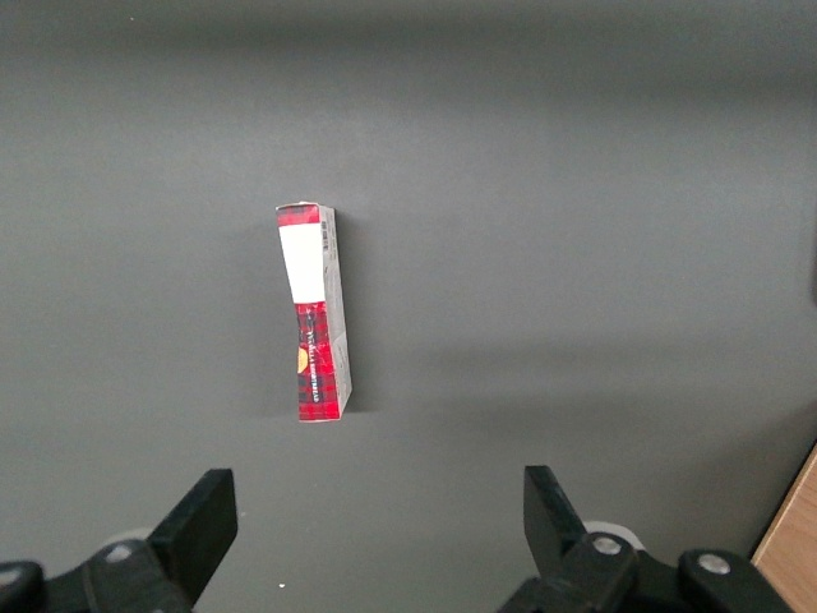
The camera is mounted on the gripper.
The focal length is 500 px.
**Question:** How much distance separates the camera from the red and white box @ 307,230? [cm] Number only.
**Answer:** 43.7

